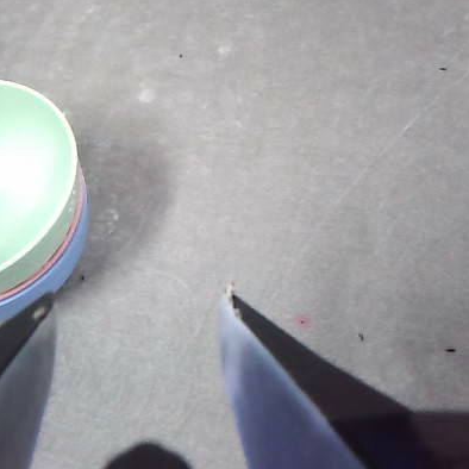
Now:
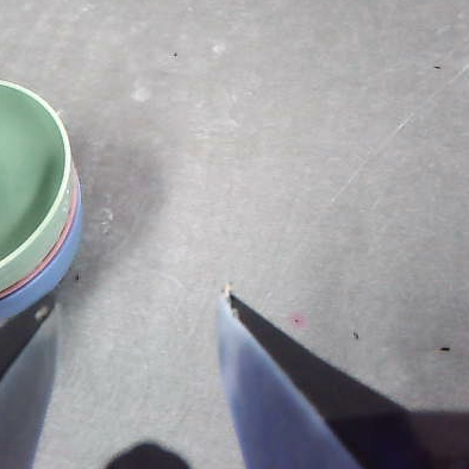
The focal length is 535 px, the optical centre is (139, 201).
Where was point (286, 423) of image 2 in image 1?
on the gripper
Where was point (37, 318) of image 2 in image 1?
on the gripper
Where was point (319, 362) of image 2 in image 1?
on the gripper
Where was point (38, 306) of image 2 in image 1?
on the gripper
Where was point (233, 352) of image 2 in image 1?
on the gripper
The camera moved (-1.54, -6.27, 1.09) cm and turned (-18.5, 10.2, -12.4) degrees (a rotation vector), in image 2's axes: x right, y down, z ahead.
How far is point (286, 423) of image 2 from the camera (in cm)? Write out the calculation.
Match in image 1: it moves with the camera, so can't triangulate
Estimated depth ≈ 8.8 cm
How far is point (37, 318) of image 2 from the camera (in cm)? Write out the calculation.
Match in image 1: it moves with the camera, so can't triangulate
Estimated depth ≈ 11.0 cm
